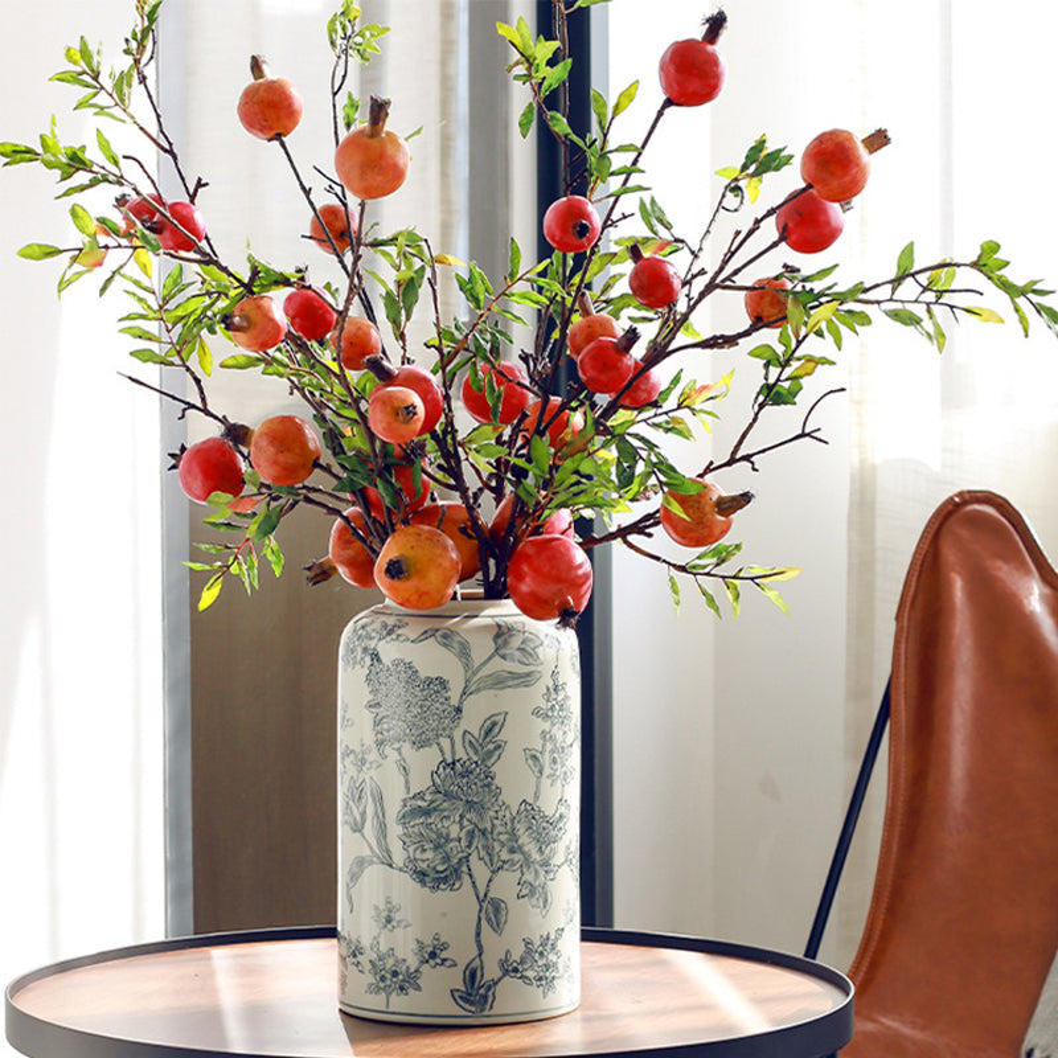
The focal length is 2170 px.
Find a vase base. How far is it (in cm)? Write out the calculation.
Position in the image: (458, 1018)
Edges: (344, 1013), (579, 1003)
Span in pixels = sqrt((579 - 344)^2 + (1013 - 1003)^2) = 235 px
Physical span ≈ 17.2 cm
Depth = focal length * physical span / span in pixels = 2170 * 17.2 / 235 = 158.8 cm
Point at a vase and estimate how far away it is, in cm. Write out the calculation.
Position in the image: (460, 813)
Edges: (456, 603), (464, 1024)
Span in pixels = sqrt((464 - 456)^2 + (1024 - 603)^2) = 421 px
Physical span ≈ 30.5 cm
Depth = focal length * physical span / span in pixels = 2170 * 30.5 / 421 = 157.2 cm
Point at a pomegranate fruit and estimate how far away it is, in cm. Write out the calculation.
Position in the image: (372, 156)
Edges: (366, 197), (381, 99)
Span in pixels = sqrt((381 - 366)^2 + (197 - 99)^2) = 99 px
Physical span ≈ 6.7 cm
Depth = focal length * physical span / span in pixels = 2170 * 6.7 / 99 = 146.9 cm
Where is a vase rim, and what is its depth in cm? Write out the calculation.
Position in the image: (455, 609)
Edges: (373, 609), (516, 607)
Span in pixels = sqrt((516 - 373)^2 + (609 - 607)^2) = 143 px
Physical span ≈ 10.5 cm
Depth = focal length * physical span / span in pixels = 2170 * 10.5 / 143 = 159.3 cm
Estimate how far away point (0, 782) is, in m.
1.91
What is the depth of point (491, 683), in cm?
156.7
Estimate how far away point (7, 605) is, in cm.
191.4
